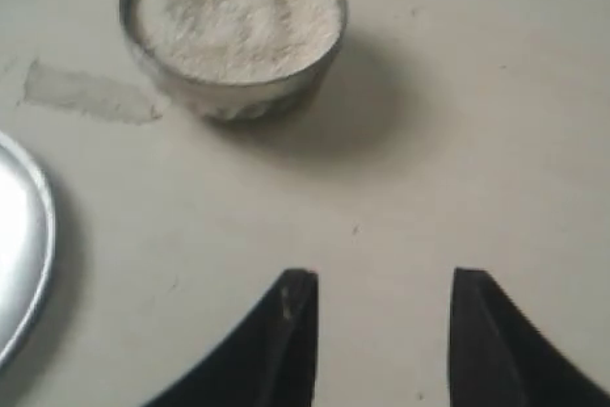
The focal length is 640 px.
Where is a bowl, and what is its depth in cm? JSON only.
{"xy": [219, 100], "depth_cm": 37.7}
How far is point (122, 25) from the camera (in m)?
0.379
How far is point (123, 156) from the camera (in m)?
0.403
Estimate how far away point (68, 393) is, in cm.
32.1
